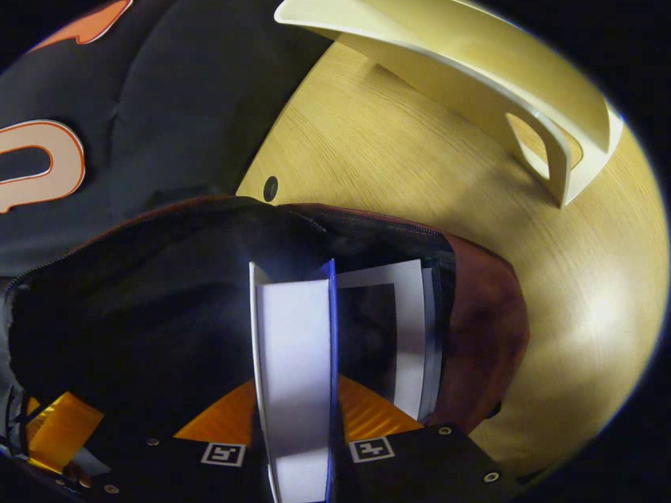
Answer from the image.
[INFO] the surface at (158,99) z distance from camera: 10.7 inches
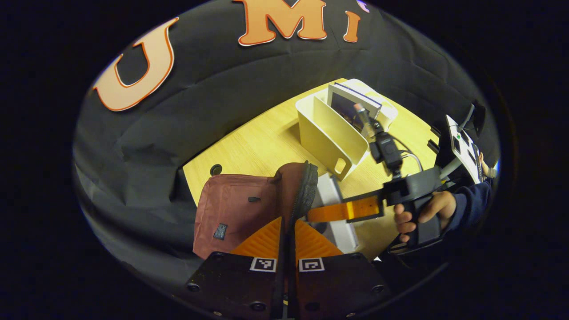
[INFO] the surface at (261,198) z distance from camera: 14.1 inches
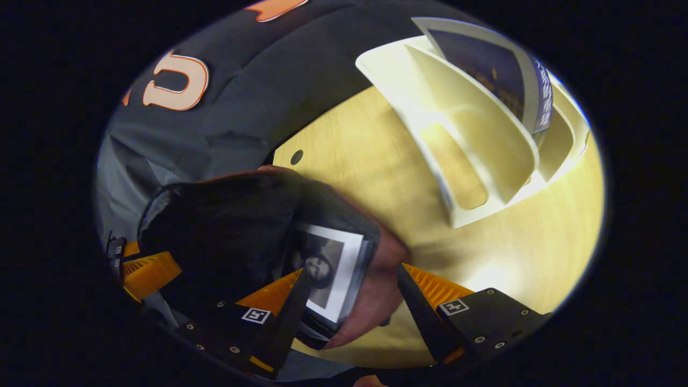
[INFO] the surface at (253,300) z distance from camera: 3.2 inches
